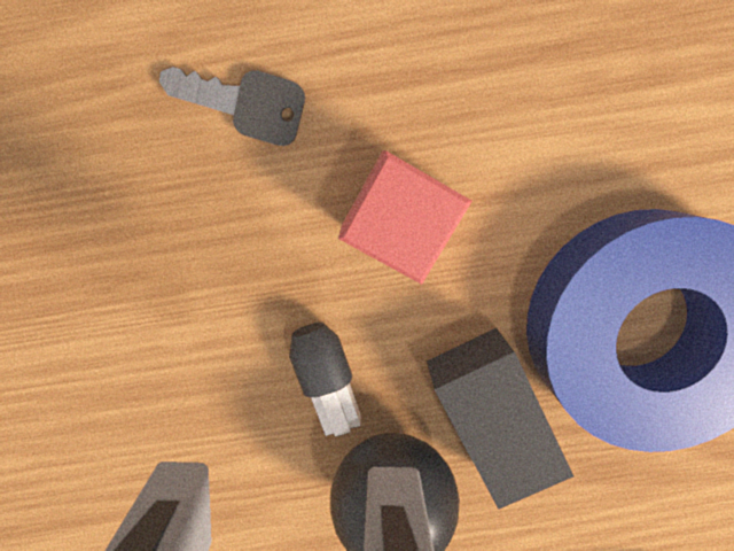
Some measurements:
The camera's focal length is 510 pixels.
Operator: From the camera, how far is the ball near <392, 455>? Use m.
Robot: 0.147 metres.
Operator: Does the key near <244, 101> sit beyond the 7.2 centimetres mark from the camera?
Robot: Yes.
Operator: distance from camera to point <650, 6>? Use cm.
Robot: 14.1 centimetres.
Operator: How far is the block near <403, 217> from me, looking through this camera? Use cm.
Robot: 13.0 centimetres.
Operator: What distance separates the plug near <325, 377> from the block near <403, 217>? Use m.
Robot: 0.055 metres.
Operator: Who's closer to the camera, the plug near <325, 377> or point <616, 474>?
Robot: The plug near <325, 377>.
